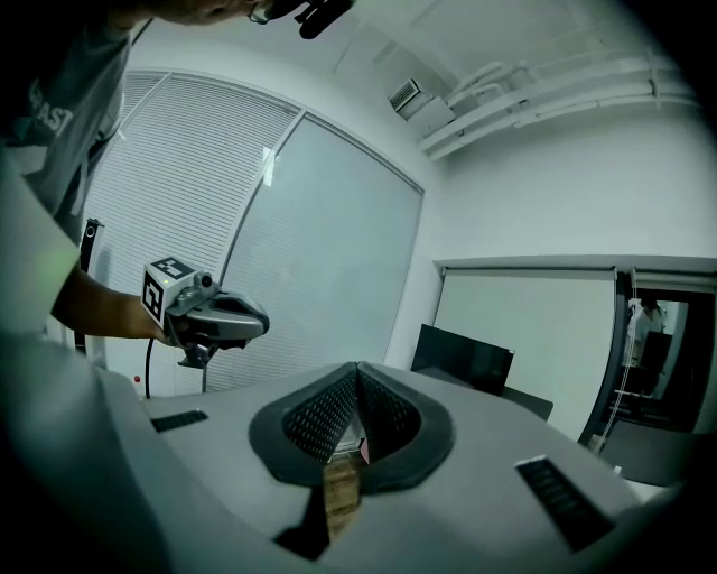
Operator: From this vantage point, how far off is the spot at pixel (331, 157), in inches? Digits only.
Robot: 37.6
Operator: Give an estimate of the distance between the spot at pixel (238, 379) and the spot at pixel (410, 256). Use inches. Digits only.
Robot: 55.9
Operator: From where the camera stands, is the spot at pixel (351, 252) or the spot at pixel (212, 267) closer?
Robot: spot at pixel (212, 267)
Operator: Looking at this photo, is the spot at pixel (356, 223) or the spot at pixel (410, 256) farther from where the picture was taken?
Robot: spot at pixel (410, 256)
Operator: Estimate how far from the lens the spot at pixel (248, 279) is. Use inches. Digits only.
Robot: 30.2
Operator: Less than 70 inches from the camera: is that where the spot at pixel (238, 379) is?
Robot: yes
